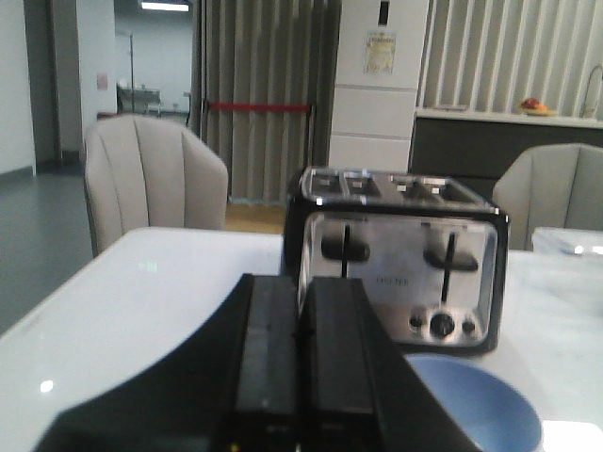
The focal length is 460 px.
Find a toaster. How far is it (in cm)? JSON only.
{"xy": [421, 239], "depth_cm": 50.6}
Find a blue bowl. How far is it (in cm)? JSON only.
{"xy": [491, 411], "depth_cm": 40.6}
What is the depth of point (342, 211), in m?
0.50
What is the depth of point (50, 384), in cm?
44.9
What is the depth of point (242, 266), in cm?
76.8
